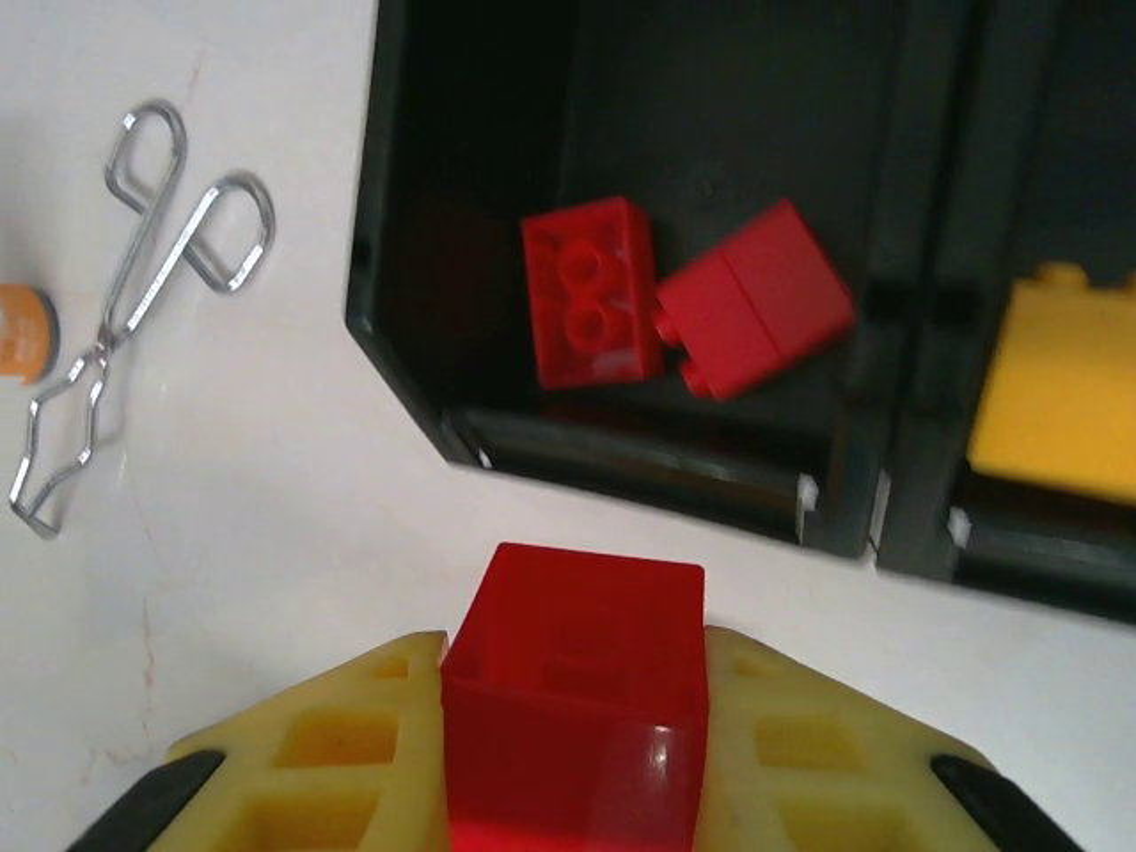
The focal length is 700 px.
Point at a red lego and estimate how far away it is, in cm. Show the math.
Pixel: (764, 300)
Endpoints: (685, 349), (826, 258)
Apparent size = sqrt((826 - 685)^2 + (349 - 258)^2) = 168 px
Physical size ≈ 3.8 cm
Distance from the camera = focal length * physical size / apparent size = 700 * 3.8 / 168 = 15.8 cm
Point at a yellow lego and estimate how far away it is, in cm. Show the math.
Pixel: (1055, 425)
Endpoints: (1049, 487), (1087, 277)
Apparent size = sqrt((1087 - 1049)^2 + (487 - 277)^2) = 213 px
Physical size ≈ 4.2 cm
Distance from the camera = focal length * physical size / apparent size = 700 * 4.2 / 213 = 13.8 cm
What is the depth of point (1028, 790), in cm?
17.4
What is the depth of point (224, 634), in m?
0.31
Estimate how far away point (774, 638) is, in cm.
20.1
